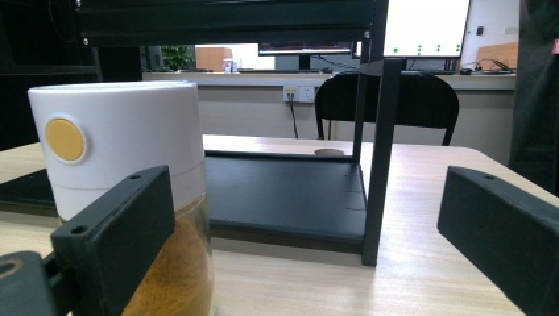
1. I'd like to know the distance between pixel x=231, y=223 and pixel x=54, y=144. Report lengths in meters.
0.159 m.
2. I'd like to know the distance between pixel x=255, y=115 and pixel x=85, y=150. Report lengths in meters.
1.644 m.
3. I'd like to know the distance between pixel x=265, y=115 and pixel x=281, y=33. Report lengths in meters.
1.373 m.
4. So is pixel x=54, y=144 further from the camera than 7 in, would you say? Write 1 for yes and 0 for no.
0
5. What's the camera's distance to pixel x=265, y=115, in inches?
66.4 in.
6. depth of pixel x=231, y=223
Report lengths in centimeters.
22.8 cm.
